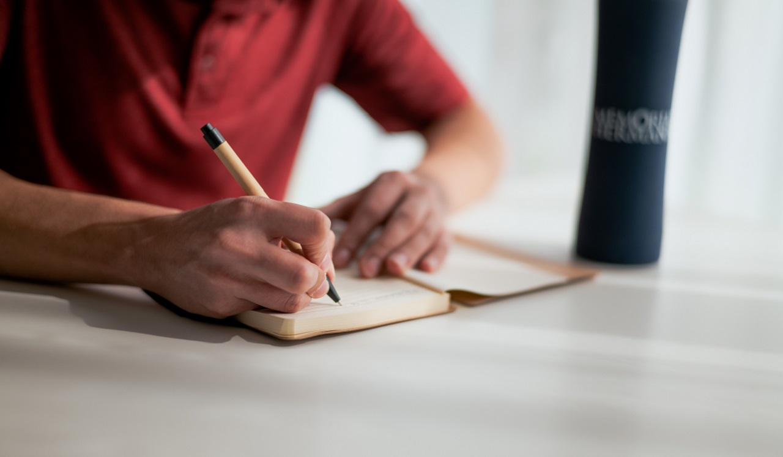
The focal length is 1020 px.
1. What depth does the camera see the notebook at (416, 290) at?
about 55.8 cm
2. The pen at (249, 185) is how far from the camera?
about 51.5 cm
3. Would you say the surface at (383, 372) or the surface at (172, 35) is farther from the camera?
the surface at (172, 35)
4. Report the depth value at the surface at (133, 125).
about 72.1 cm
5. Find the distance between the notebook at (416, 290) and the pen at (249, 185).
about 11.0 cm
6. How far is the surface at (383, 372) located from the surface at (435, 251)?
about 16.5 cm
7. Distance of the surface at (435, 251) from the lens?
about 62.7 cm
